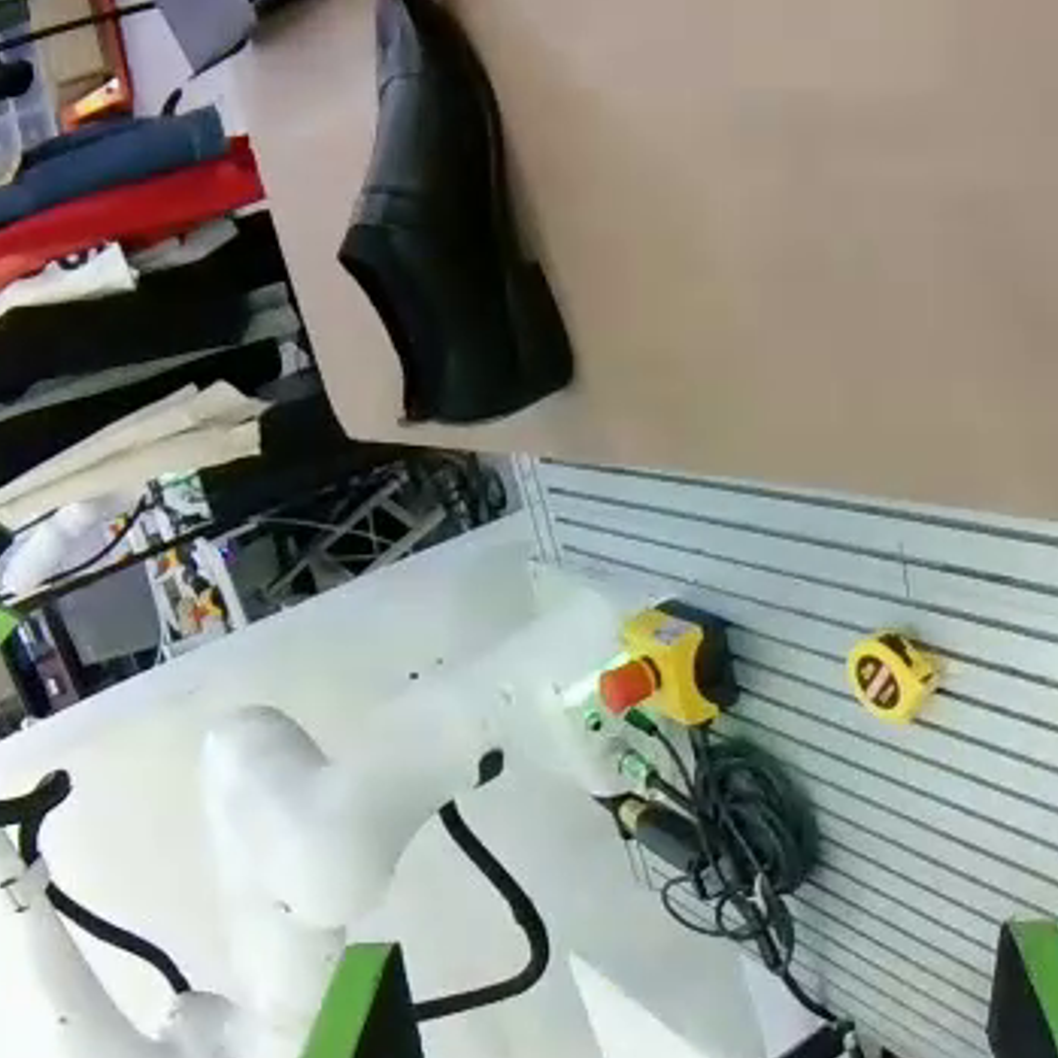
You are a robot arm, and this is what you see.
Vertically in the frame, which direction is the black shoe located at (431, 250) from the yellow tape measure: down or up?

Up

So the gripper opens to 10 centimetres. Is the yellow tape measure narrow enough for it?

Yes

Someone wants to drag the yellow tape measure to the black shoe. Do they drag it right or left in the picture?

Left

